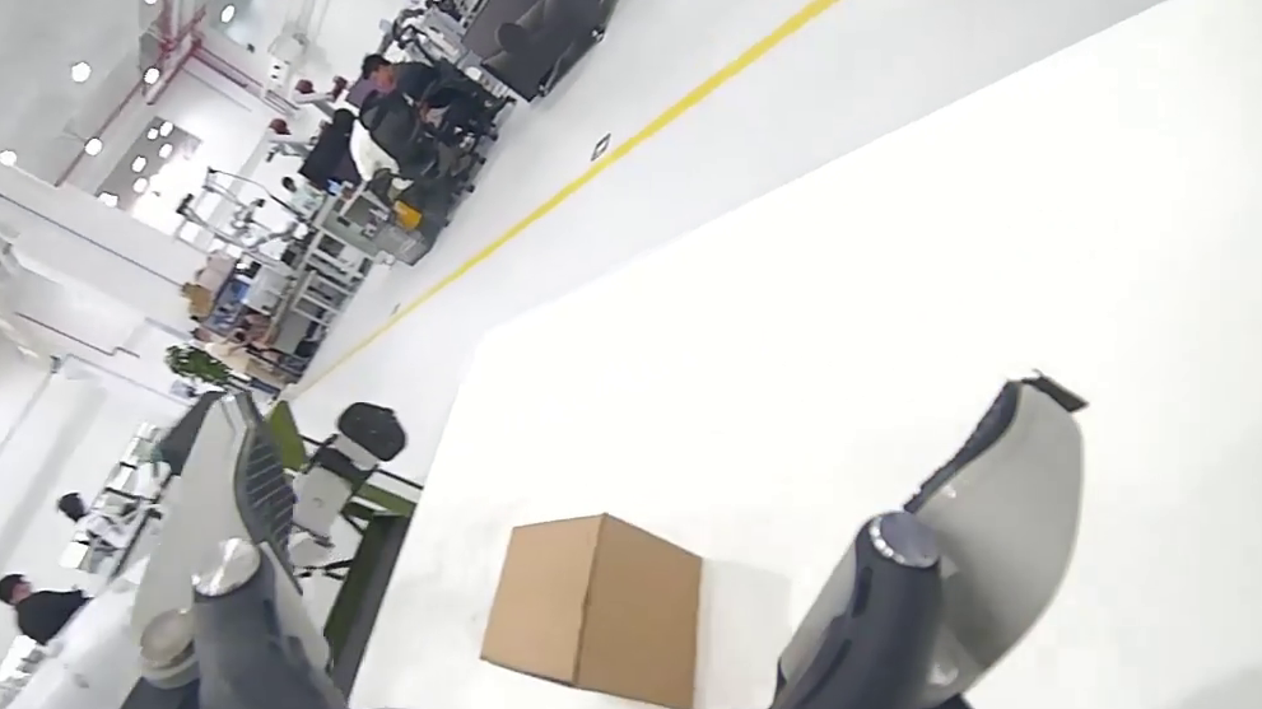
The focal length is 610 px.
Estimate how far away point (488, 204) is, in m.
3.71
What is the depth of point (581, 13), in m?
3.24
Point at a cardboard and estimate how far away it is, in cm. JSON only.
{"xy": [594, 598], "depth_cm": 29.7}
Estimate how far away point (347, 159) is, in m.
3.66
